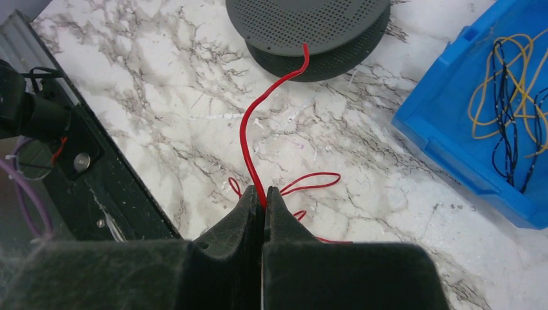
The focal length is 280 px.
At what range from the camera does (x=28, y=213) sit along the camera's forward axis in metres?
0.434

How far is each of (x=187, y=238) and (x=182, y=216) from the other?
0.096 feet

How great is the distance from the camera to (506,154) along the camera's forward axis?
0.284m

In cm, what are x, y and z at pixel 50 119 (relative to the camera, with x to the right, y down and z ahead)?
(-33.3, -5.6, 41.0)

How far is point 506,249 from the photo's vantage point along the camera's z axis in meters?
0.276

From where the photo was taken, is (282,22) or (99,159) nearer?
(282,22)

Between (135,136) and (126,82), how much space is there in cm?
9.5

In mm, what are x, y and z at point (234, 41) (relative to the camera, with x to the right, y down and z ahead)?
(-60, -168, 405)

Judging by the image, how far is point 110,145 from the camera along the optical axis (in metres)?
0.425

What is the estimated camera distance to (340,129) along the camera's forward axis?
13.46 inches

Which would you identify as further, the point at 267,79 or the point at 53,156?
the point at 53,156

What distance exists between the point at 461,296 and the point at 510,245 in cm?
7.0

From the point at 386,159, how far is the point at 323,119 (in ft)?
0.291

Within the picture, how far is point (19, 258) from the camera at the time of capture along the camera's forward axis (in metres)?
0.423

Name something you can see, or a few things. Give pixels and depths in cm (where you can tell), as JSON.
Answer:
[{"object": "thin red cable", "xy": [244, 132]}, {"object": "black perforated spool", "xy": [310, 26], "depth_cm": 30.4}]

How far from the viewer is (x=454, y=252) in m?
0.287

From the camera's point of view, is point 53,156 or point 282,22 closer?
point 282,22

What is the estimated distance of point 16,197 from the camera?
447 millimetres
